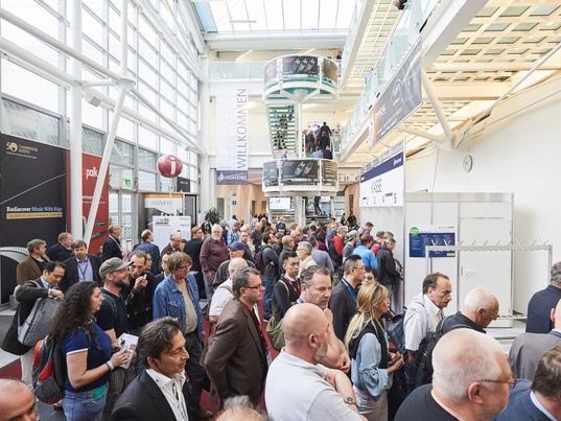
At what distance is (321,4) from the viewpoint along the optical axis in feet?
66.5

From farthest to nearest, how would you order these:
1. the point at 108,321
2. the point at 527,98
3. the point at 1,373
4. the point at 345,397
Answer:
the point at 527,98 → the point at 1,373 → the point at 108,321 → the point at 345,397

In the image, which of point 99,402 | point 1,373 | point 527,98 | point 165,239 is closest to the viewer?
point 99,402

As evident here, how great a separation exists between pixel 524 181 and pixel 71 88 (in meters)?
9.48

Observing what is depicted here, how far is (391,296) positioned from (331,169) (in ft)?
27.4

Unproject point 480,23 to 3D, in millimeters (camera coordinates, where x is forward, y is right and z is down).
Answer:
(4720, 2447, -2292)

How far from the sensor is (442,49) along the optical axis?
496 cm

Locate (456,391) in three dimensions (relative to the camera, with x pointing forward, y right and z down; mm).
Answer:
(1384, 630, 648)

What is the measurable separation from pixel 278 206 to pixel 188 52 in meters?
11.3

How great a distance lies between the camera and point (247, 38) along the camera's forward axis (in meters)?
22.9

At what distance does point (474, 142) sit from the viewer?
8.72 metres

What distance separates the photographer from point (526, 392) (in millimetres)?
1685

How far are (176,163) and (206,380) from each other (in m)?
7.95

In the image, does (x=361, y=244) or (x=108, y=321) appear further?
(x=361, y=244)

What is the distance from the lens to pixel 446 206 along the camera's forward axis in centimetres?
662

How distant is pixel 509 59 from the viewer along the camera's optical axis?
5.93 m

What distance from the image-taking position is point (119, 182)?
12.5 meters

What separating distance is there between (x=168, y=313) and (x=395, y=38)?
5.56 meters

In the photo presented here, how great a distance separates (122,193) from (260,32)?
1451 centimetres

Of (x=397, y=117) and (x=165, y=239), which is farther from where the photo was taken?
(x=165, y=239)

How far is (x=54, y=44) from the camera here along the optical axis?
6.44m

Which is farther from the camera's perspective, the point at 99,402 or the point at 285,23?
the point at 285,23

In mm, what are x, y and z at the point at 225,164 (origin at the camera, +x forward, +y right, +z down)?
(17966, -2528, -2107)
